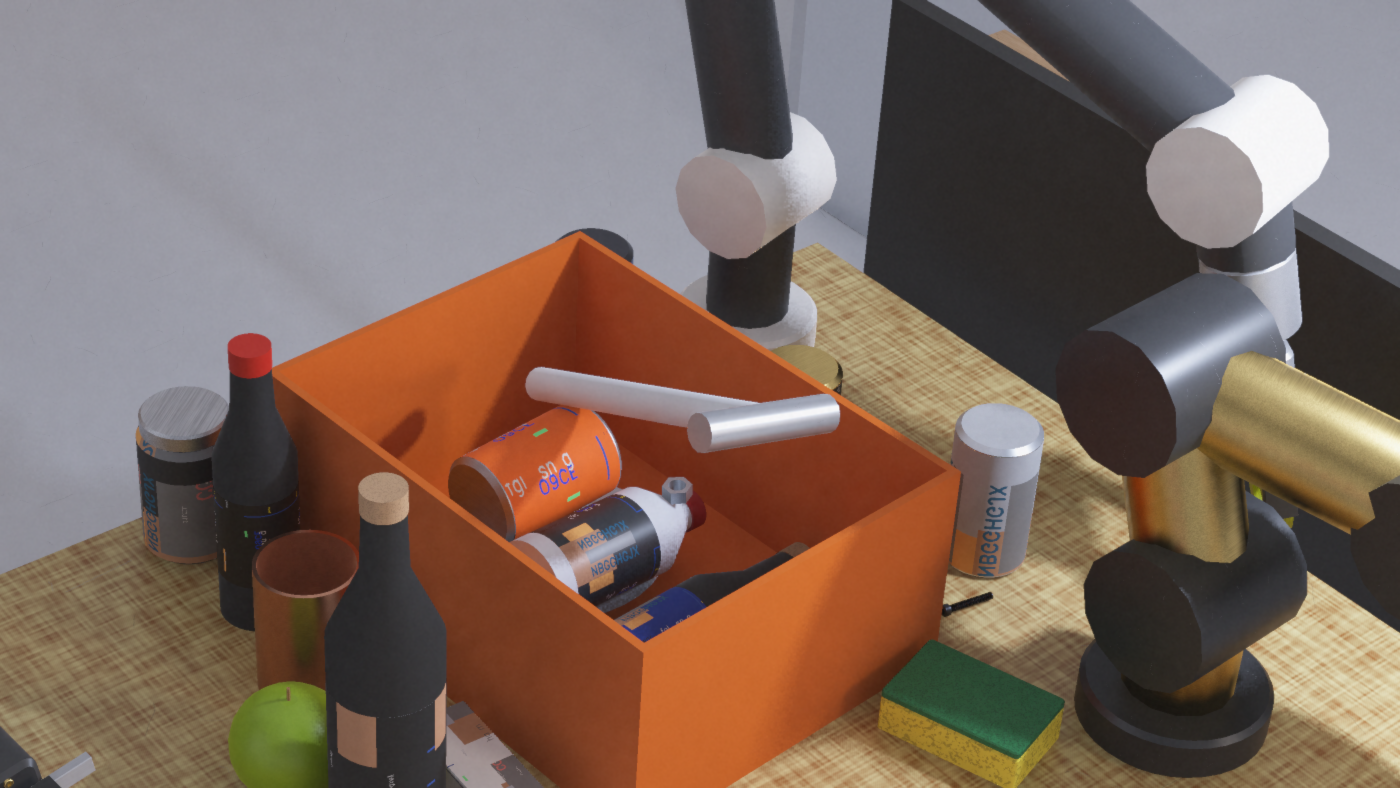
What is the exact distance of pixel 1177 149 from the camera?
75.13 inches

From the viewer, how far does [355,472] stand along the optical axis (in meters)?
1.95

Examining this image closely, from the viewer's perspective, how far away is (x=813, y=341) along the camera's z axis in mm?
2338

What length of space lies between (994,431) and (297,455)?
1.677 ft

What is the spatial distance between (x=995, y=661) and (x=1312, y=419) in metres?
0.34

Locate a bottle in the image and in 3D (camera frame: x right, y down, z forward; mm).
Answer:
[385,658], at (-193, 162, 1706)

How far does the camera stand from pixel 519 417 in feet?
7.25

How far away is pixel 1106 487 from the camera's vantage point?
7.270 feet

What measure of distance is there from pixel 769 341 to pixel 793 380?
0.27m

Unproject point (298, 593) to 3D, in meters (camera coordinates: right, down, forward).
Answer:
(-0.285, 0.141, 1.975)

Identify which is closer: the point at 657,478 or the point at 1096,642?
the point at 1096,642

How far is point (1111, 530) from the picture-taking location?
2171 mm

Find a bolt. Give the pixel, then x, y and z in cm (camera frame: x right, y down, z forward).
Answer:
(965,603), at (19.8, 15.6, 207.7)

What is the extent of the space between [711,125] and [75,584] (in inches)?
24.14

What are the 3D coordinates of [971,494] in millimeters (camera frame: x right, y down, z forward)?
(202, 75, 2070)

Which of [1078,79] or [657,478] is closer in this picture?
[1078,79]

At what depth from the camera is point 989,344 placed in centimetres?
246.8

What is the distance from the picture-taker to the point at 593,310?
218.0 centimetres

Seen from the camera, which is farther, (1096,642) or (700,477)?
(700,477)
